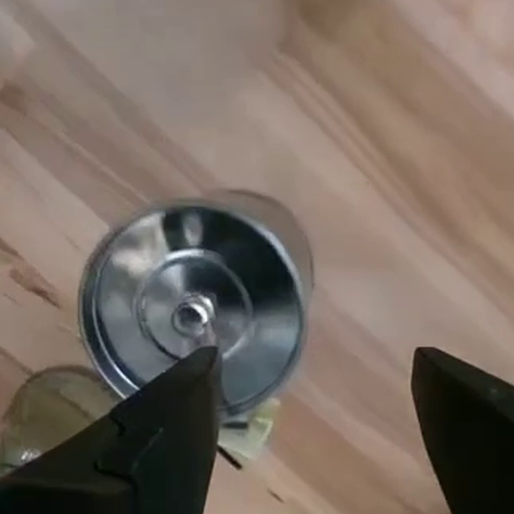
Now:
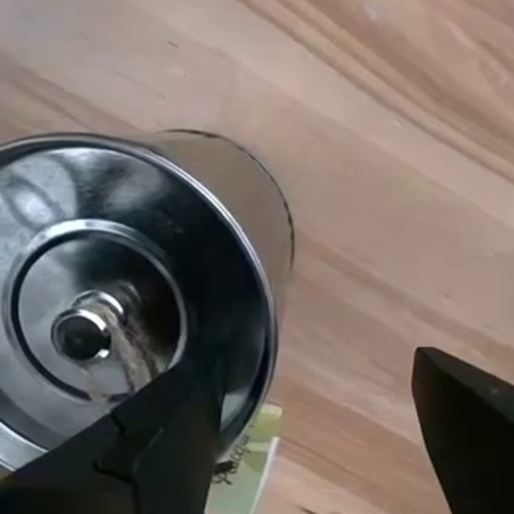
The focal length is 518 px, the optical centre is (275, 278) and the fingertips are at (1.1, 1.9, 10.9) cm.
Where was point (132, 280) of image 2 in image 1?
[217, 293]
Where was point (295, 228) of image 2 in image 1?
[314, 279]
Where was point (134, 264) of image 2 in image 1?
[222, 283]
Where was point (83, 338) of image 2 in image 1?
[189, 320]
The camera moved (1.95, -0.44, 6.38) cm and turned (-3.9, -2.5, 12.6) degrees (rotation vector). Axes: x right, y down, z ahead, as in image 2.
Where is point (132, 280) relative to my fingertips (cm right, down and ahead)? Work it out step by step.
Match in image 1: (217, 293)
Lens distortion: small
Corrected for the turn = (217, 293) rotated by (3.9, 2.5, -12.6) degrees = (240, 268)
Parallax in x = 240 − 132 = 108 px
Pixels from centre = 240 − 275 = -35 px
Depth = (focal length × move right − pixels from centre × move ahead) / parallax = (518 × 1.95 − (-35) × 6.38) / 108 = (1010.1 − (-223.3)) / 108 = 1233.4 / 108 = 11.4 cm
Right of the camera = (x − centre x) × depth / focal length = (132 − 275) × 11.4 / 518 = -3.1 cm
Down from the camera = (y − centre y) × depth / focal length = (280 − 278) × 11.4 / 518 = 0.0 cm
From the fingertips = (right, down, depth) − fingertips = (-3.1, 0.0, 11.4) − (1.1, 1.9, 10.9) = (-4.2, -1.9, 0.5) cm
Would closing now pinch that exact spot? maybe
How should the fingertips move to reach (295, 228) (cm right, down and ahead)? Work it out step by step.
Match in image 1: (314, 279)
Lens distortion: small
Corrected for the turn = (314, 279) rotated by (3.9, 2.5, -12.6) degrees = (332, 233)
Parallax in x = 332 − 295 = 37 px
Pixels from centre = 332 − 275 = 57 px
Depth = (focal length × move right − pixels from centre × move ahead) / parallax = (518 × 1.95 − 57 × 6.38) / 37 = (1010.1 − 363.66) / 37 = 646.44 / 37 = 17.5 cm
Right of the camera = (x − centre x) × depth / focal length = (295 − 275) × 17.5 / 518 = 0.7 cm
Down from the camera = (y − centre y) × depth / focal length = (228 − 278) × 17.5 / 518 = -1.7 cm
From the fingertips = (right, down, depth) − fingertips = (0.7, -1.7, 17.5) − (1.1, 1.9, 10.9) = (-0.4, -3.6, 6.6) cm
Would closing now pinch that exact spot? no
